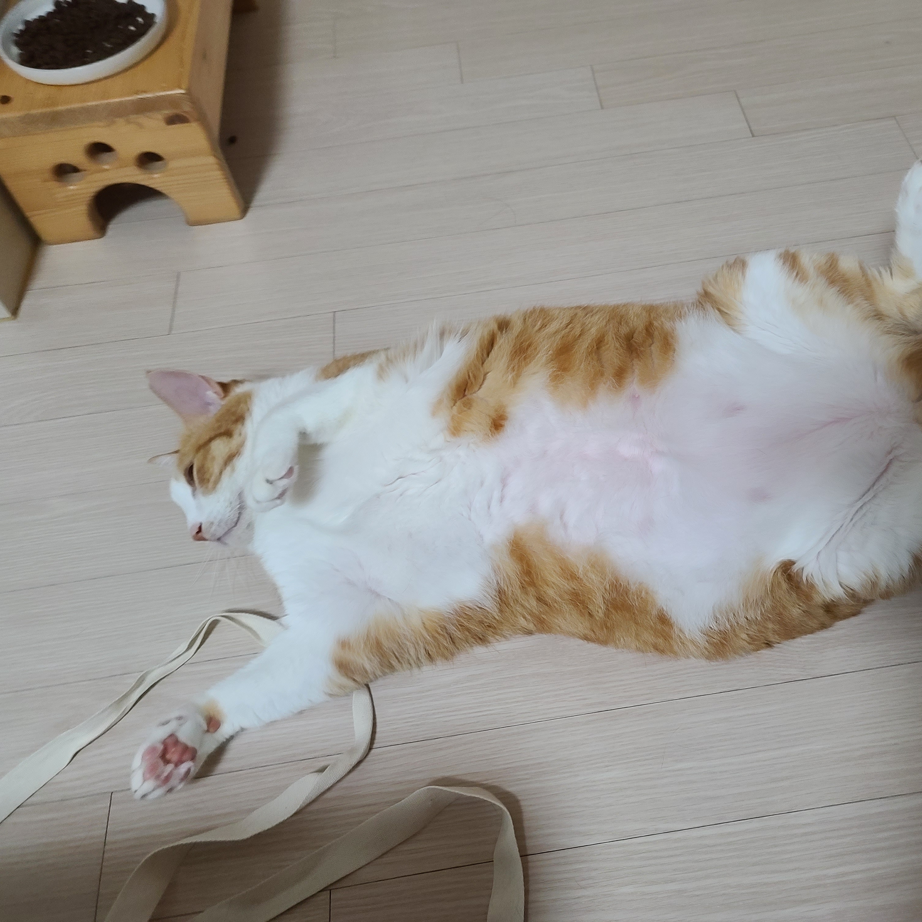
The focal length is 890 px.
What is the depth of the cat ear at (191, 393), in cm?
65.3
